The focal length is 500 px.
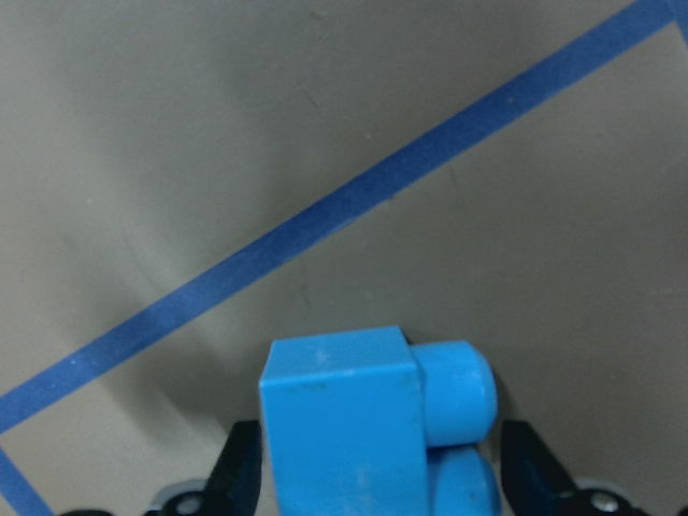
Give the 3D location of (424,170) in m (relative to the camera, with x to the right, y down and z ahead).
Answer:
(0.022, -0.025, 0.139)

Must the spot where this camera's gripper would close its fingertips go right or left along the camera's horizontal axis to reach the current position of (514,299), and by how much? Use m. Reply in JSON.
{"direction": "right", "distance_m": 0.037}

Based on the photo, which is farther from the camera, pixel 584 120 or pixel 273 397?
pixel 584 120

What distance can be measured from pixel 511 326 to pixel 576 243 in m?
0.030

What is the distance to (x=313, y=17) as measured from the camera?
13.2 centimetres

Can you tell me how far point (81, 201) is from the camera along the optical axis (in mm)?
139

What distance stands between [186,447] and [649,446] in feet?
0.471

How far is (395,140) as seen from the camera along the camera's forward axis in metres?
0.138

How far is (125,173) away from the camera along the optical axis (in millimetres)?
138

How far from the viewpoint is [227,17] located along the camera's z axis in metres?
0.132

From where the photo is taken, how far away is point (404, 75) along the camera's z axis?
0.442ft

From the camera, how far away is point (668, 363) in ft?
0.492

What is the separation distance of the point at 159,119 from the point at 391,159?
0.211 ft

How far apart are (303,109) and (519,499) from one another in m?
0.119

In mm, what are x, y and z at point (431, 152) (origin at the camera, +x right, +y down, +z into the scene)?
(23, -30, 138)

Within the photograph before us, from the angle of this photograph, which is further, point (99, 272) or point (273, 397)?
point (99, 272)

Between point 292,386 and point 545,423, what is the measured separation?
0.084m

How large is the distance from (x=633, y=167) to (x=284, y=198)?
0.323 ft

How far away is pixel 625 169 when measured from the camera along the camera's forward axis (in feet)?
0.458

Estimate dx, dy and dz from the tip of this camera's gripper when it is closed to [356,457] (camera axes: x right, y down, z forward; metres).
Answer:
(-0.010, -0.010, -0.040)

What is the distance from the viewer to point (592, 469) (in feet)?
0.511

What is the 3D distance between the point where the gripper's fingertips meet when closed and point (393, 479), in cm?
3.9

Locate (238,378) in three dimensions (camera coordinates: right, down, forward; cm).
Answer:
(-3.2, 3.5, 14.9)

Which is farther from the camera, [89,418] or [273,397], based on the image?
[89,418]
